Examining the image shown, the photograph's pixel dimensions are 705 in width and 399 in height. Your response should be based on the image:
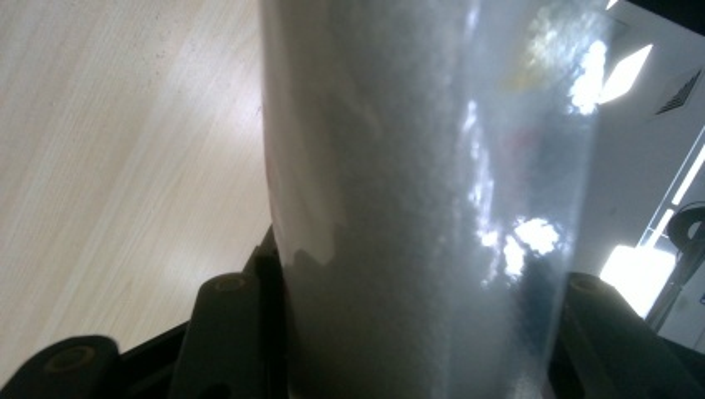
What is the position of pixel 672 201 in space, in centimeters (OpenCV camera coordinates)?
(236.9, 1.9, 265.1)

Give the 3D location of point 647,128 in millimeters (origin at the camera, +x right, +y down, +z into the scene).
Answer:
(2539, -607, 3081)

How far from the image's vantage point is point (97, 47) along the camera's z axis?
6.55 inches

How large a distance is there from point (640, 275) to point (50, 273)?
304.2 centimetres

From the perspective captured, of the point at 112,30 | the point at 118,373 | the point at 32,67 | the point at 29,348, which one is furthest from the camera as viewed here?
the point at 29,348

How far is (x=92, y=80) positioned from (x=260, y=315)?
0.170 m

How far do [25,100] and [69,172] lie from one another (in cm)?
4.6

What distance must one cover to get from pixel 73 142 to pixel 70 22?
0.188 feet

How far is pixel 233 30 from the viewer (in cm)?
25.8

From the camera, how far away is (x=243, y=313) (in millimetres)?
66

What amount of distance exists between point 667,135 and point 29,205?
12.819 feet

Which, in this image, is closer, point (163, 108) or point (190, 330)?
point (190, 330)

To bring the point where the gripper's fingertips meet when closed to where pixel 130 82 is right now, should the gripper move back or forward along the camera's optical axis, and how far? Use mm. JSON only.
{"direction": "forward", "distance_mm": 81}

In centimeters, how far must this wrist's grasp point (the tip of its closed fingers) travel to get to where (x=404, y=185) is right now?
5.3

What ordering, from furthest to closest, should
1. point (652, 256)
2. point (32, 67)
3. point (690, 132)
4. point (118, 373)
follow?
point (690, 132)
point (652, 256)
point (32, 67)
point (118, 373)

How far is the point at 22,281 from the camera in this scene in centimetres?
18.9

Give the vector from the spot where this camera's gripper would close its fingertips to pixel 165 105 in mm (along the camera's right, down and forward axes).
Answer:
(-127, -66, 116)

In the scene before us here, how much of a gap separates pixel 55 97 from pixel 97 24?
38mm

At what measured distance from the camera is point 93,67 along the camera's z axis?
0.556 feet

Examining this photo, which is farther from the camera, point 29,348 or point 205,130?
point 205,130

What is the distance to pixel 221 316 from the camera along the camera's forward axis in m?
0.065

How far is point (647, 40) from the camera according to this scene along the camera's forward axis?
11.227 feet

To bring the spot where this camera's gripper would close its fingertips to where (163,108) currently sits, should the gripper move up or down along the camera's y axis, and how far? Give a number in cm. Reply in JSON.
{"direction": "up", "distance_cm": 6.4}

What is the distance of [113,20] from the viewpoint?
0.168 metres

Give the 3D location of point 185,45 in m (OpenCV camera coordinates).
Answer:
(-0.102, -0.094, 0.220)

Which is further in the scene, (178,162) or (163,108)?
(178,162)

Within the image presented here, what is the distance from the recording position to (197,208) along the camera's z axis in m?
0.335
